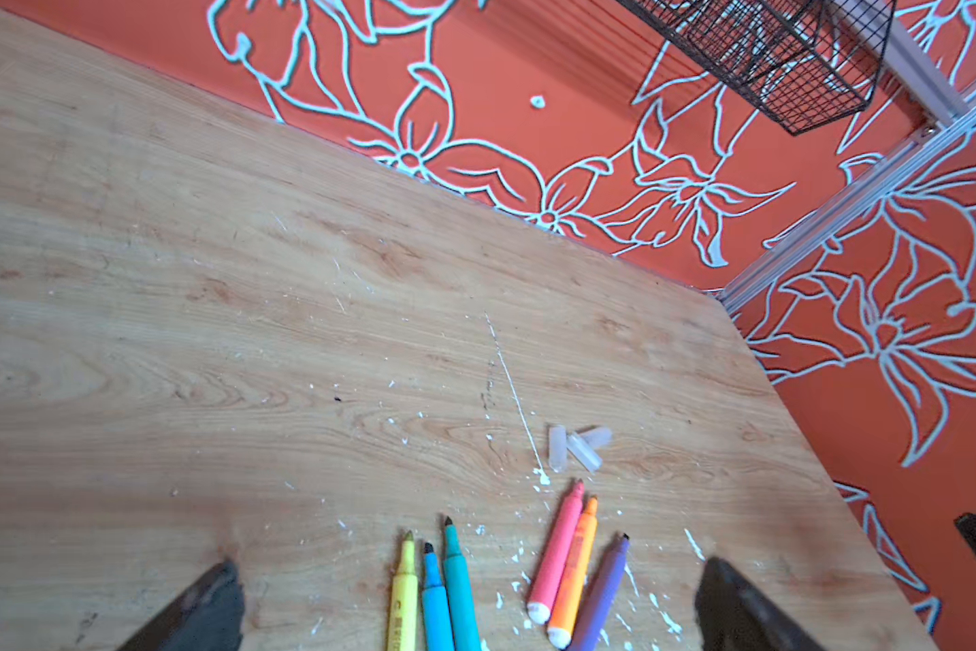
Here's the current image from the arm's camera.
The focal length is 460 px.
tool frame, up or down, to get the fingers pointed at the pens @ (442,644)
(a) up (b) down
(b) down
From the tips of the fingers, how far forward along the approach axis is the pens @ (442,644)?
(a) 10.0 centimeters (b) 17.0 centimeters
(a) 10.0 centimeters
